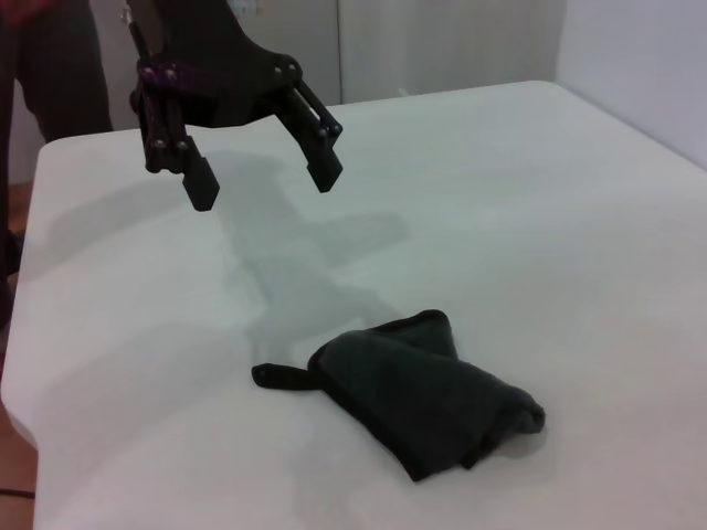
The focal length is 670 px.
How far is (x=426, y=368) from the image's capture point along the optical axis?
35.1cm

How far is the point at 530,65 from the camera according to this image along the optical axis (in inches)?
44.73

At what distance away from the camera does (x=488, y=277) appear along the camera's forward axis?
481 mm

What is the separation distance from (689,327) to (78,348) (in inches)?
15.42

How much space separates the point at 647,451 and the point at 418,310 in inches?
6.40

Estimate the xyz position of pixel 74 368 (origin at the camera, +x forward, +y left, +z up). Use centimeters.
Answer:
(41.3, 17.5, -6.2)

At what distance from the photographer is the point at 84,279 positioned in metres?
0.487

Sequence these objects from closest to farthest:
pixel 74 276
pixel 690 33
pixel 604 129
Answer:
pixel 74 276
pixel 690 33
pixel 604 129

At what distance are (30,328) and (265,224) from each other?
18.8cm

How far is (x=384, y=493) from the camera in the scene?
33.2 cm

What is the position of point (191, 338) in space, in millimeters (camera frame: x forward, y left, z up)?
(434, 110, -46)

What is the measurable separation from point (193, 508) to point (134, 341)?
0.140 metres

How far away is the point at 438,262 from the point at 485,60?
2.865ft

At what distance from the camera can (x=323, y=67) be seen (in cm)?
197.0

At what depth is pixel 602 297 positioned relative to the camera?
463 millimetres

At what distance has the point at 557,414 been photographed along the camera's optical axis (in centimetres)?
37.4

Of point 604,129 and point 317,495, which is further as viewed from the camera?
point 604,129

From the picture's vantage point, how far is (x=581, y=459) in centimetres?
34.8

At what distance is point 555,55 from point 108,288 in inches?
23.58

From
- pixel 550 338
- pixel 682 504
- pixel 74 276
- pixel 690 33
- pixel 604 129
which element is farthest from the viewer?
pixel 604 129

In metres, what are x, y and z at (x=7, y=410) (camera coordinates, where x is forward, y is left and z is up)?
(0.387, 0.203, -0.082)

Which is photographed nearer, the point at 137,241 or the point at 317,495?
the point at 317,495
